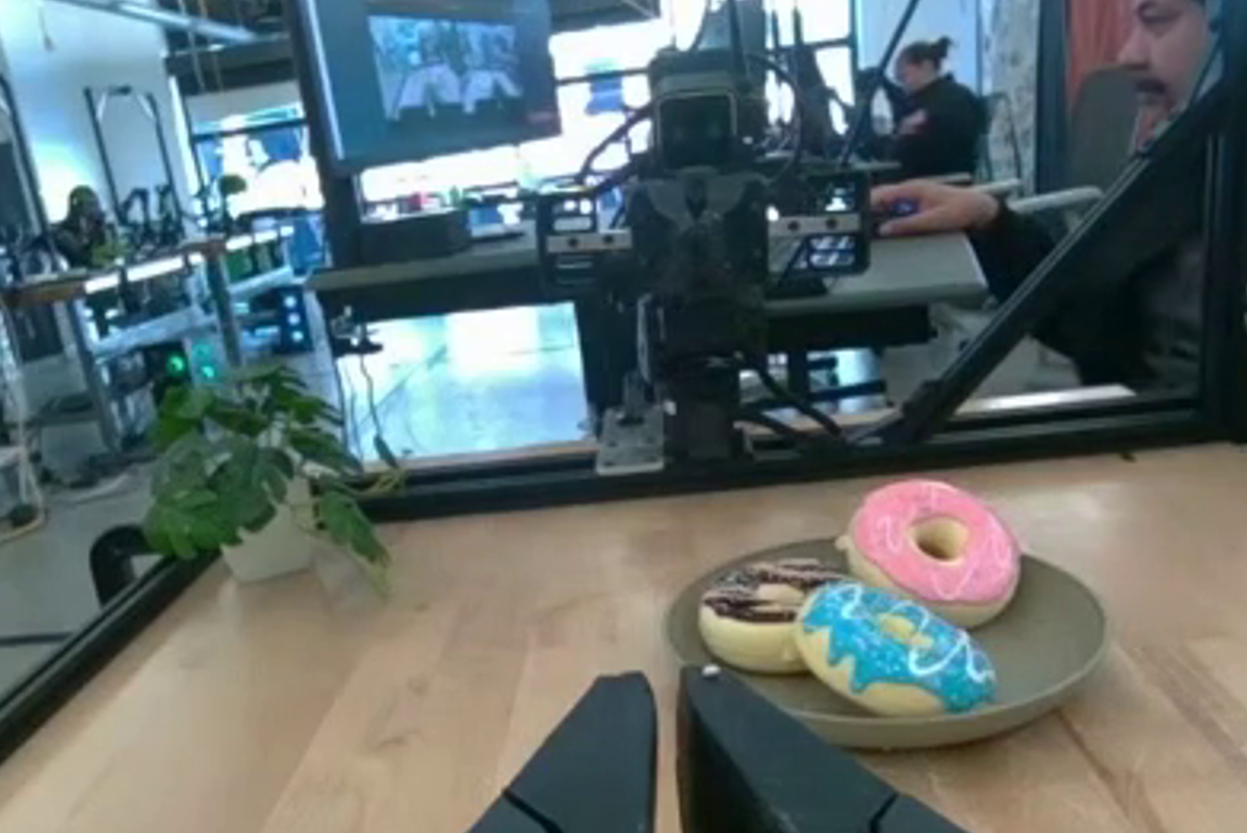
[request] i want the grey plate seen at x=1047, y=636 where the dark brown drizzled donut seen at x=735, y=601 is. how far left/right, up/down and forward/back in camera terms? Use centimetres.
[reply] Left by 13.0 centimeters, up by 1.2 centimeters, forward by 3.9 centimeters.
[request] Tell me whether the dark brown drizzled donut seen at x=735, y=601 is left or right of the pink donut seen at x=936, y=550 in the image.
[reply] Left.
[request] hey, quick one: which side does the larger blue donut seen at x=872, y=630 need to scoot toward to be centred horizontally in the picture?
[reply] Left.
